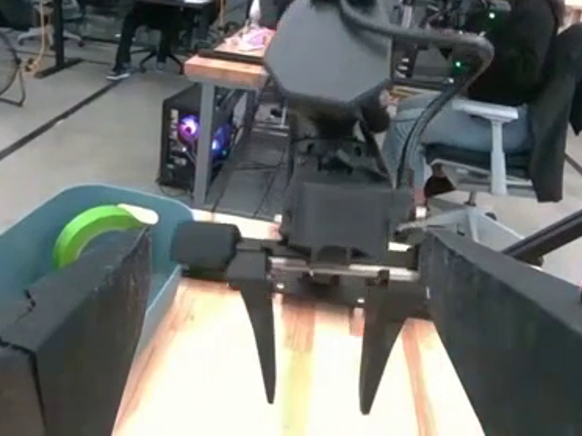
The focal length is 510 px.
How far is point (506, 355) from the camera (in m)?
0.077
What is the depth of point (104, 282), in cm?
7.8
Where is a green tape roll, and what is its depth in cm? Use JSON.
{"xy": [102, 219], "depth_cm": 61.0}
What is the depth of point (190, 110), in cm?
248.4
